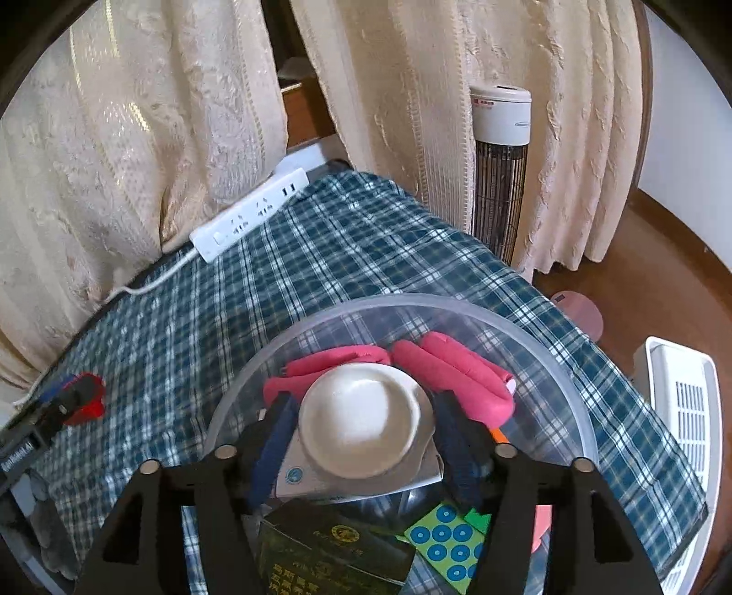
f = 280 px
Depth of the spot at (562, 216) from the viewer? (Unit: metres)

0.790

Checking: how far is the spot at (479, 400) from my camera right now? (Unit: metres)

0.124

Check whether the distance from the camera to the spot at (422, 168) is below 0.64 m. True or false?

True.

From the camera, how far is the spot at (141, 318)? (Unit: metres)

0.305

